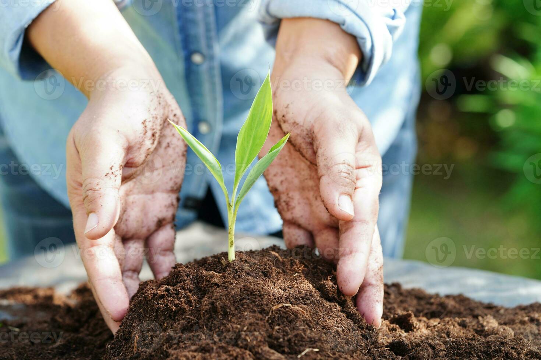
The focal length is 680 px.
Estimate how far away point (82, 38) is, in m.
0.48
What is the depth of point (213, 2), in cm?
57.4
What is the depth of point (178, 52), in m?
0.57
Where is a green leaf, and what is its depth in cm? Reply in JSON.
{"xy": [254, 131], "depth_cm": 42.4}
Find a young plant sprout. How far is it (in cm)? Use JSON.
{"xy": [242, 153], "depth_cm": 43.0}
